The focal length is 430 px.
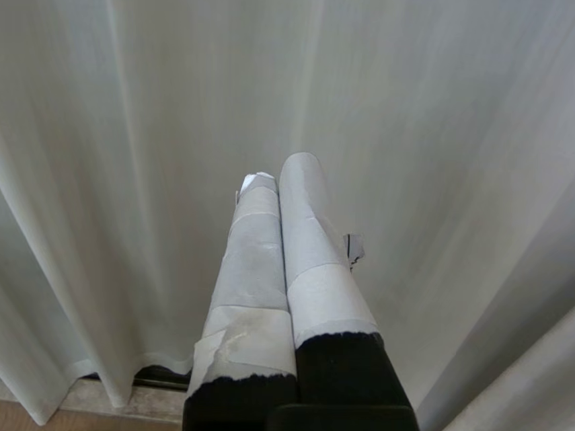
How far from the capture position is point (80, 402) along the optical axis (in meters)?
1.09

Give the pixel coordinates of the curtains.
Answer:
(45,169)

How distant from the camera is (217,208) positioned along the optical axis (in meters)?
0.74

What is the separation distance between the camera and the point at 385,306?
2.645 ft

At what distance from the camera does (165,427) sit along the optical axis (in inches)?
41.66

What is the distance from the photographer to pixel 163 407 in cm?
112.2

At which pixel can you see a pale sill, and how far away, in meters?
(155, 403), 1.123 meters

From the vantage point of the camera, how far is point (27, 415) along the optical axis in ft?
3.41

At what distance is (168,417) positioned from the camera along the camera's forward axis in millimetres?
1108
